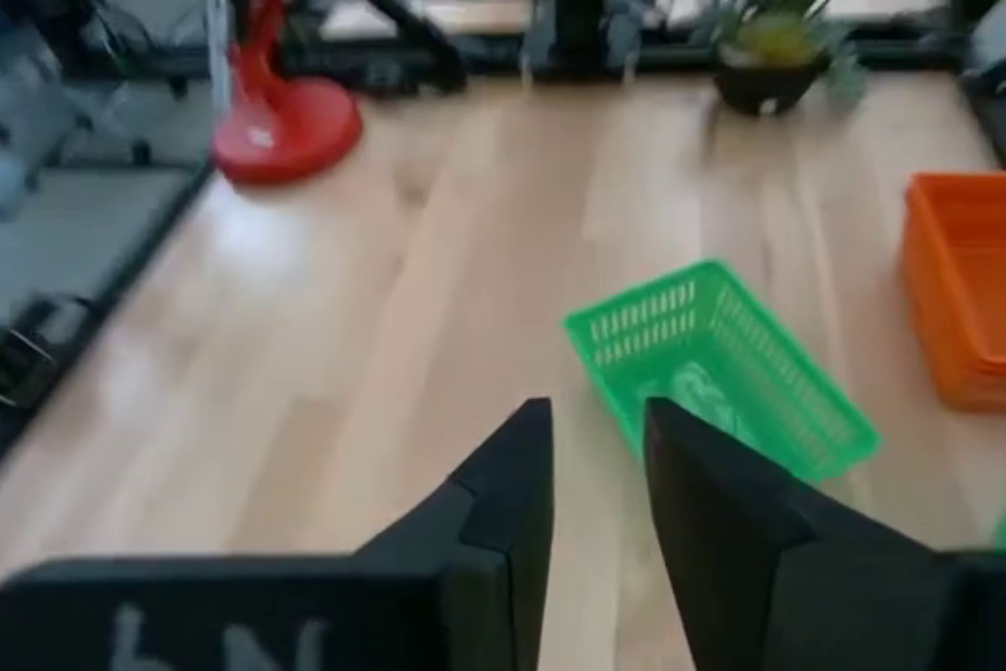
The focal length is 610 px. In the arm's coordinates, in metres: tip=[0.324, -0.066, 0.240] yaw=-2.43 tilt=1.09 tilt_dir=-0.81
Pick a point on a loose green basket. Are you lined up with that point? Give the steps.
Loose green basket: at (723, 373)
Spot straight below the gripper: below the image
Error right in the image ≈ 0.087 m
Error up in the image ≈ 0.184 m
Image right, in the arm's axes = (cos(yaw), sin(yaw)) = (cos(-2.43), sin(-2.43)) = (-0.757, -0.653)
Image up, in the arm's axes = (-sin(yaw), cos(yaw)) = (0.653, -0.757)
Move = error right × image right + error up × image up = 0.087 × (-0.757, -0.653) + 0.184 × (0.653, -0.757) = (0.054, -0.196) m
New position = tip + move = (0.324, -0.066) + (0.054, -0.196) = (0.378, -0.262) m
Length of the move = √(0.054² + (-0.196)²) = 0.203 m
Lined up (within 0.02 m)? 0.203 ≥ 0.02, so no
